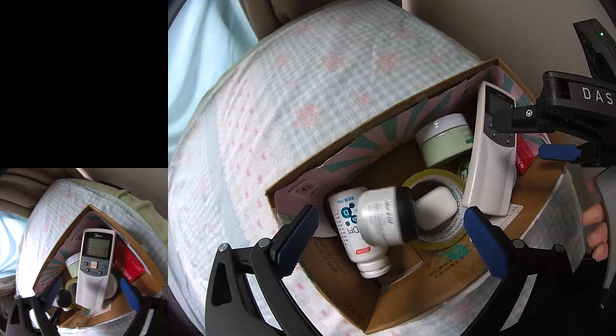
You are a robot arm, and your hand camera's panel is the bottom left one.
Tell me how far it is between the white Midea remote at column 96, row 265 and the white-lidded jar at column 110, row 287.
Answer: 5 cm
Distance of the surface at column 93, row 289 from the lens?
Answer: 13 cm
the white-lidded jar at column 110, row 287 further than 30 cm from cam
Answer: no
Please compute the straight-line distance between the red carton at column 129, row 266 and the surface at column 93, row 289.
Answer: 8 cm
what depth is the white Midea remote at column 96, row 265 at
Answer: 13 cm
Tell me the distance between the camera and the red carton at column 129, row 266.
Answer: 13 cm
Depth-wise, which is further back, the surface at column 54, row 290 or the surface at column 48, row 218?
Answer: the surface at column 48, row 218
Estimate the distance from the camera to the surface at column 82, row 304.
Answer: 15 cm
